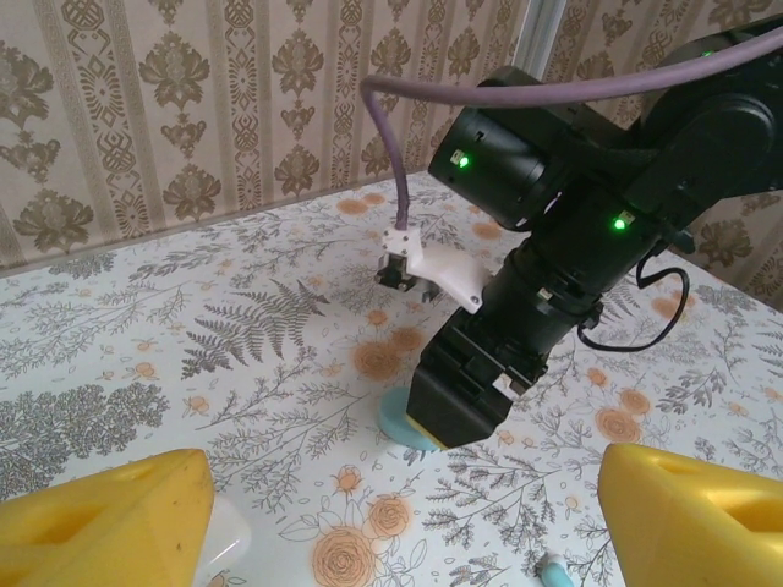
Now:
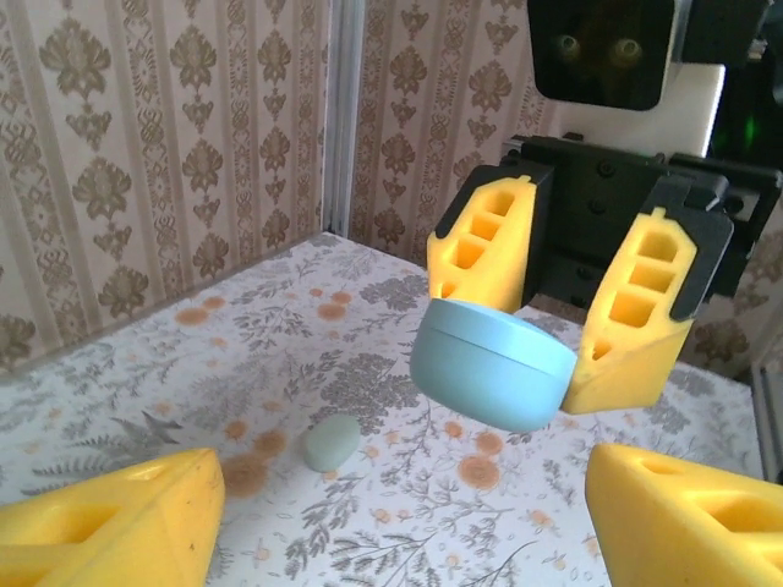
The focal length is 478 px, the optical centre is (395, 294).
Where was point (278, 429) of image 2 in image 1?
[416, 328]
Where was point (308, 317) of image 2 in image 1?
[463, 231]
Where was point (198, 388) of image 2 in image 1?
[349, 272]
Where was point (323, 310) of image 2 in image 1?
[479, 228]
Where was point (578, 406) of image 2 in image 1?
moved
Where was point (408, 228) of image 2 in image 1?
hidden
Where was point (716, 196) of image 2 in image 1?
moved
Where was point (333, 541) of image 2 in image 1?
hidden
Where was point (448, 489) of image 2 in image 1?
[580, 433]
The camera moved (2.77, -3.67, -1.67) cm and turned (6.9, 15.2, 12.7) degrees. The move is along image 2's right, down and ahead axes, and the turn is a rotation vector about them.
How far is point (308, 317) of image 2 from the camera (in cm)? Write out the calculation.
Same point in image 1: (463, 231)
Lens distortion: small
Corrected for the turn = (463, 231) rotated by (-6.9, -15.2, -12.7) degrees = (327, 290)
Shift in y = 290 - 317 = -27 px
Pixels from centre = 290 - 294 = -4 px
Depth = (focal length × move down - pixels from centre × move ahead) / shift = (478 × (-3.67) - (-4) × (-1.67)) / (-27) = (-1754.26 - 6.68) / (-27) = -1760.94 / (-27) = 65.2 cm
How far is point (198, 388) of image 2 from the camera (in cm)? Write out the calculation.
Same point in image 1: (349, 272)
Lens distortion: small
Corrected for the turn = (349, 272) rotated by (-6.9, -15.2, -12.7) degrees = (218, 356)
Shift in y = 356 - 388 = -32 px
Pixels from centre = 356 - 294 = 62 px
Depth = (focal length × move down - pixels from centre × move ahead) / shift = (478 × (-3.67) - 62 × (-1.67)) / (-32) = (-1754.26 - (-103.54)) / (-32) = -1650.72 / (-32) = 51.6 cm
